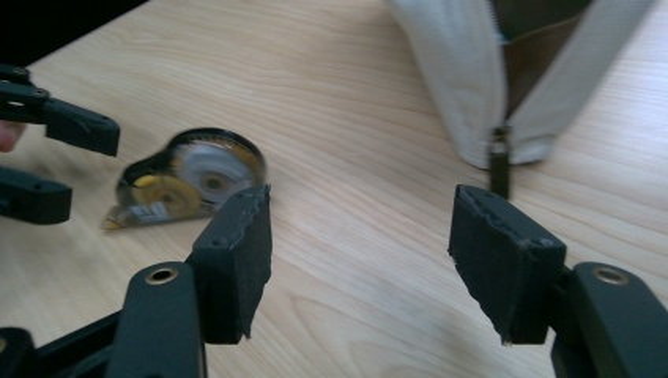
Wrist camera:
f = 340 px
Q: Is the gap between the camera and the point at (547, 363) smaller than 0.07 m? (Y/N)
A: N
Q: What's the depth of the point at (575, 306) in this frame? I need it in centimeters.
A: 6.2
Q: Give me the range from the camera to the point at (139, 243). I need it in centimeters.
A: 18.0
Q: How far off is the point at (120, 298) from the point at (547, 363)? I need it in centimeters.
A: 17.7
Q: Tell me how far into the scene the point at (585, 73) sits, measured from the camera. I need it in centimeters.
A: 12.2
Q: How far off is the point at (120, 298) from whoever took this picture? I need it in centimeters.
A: 16.0
